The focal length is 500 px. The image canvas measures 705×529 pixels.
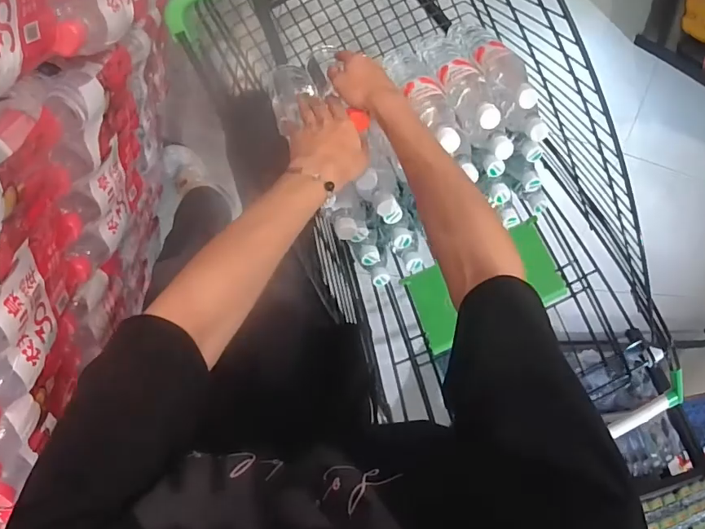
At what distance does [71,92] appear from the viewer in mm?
438

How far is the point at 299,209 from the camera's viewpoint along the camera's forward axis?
18.06 inches

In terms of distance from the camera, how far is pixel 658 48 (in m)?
1.155

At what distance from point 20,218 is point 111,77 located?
251 mm

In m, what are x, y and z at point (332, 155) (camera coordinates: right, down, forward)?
(-0.020, -0.114, 0.520)

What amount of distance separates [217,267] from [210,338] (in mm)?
55

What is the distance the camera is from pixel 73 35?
1.161 ft

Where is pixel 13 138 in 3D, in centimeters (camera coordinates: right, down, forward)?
(-26.6, -10.3, 32.4)

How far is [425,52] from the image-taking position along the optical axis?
0.740 m

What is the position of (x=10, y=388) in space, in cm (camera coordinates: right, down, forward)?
(-30.3, 11.6, 36.6)

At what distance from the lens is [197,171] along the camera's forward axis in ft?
3.859

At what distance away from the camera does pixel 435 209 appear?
472 millimetres

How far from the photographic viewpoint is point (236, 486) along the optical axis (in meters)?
0.273

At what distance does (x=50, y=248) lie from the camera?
1.372ft
